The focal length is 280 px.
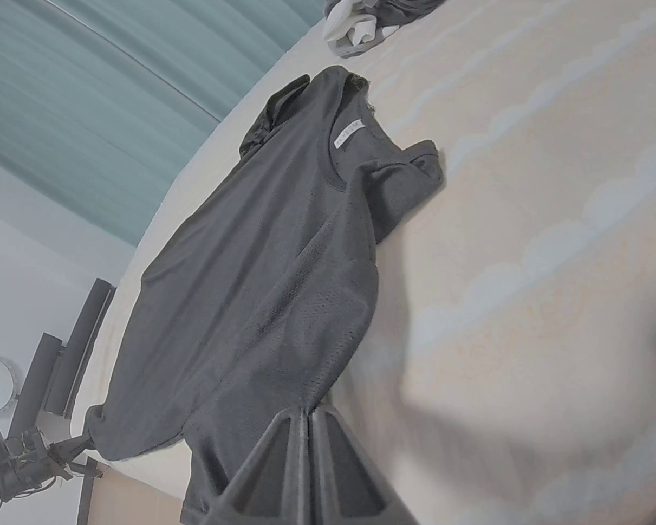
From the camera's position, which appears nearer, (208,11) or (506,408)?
(506,408)

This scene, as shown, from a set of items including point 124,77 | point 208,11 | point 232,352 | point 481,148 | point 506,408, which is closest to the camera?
point 506,408

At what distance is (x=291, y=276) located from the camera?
167 mm

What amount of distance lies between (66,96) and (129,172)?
732mm

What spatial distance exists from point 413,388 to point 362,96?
266 mm

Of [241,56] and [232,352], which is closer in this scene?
[232,352]

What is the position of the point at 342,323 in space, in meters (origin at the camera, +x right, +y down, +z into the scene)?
(0.006, 0.027, 0.122)

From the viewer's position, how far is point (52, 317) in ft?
5.21

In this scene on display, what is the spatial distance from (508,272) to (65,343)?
2690mm

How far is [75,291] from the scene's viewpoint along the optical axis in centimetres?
178.8

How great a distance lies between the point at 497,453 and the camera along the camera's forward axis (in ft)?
0.24

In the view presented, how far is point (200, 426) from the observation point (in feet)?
0.53

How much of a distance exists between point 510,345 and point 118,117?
2210 mm

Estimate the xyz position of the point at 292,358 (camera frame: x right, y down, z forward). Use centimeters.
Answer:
(-1.6, 4.6, 12.9)

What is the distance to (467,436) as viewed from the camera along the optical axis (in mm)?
81

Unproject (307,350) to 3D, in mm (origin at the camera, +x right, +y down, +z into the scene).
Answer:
(-9, 40, 125)

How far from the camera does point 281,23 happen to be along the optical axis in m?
1.19

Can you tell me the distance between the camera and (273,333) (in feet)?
0.49

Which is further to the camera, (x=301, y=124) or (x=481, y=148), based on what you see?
(x=301, y=124)

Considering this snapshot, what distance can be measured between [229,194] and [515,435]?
39.9 cm

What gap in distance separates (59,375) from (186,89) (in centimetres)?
220.5

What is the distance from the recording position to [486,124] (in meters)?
0.14

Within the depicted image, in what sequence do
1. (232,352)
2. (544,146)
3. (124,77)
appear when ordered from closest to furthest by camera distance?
(544,146)
(232,352)
(124,77)
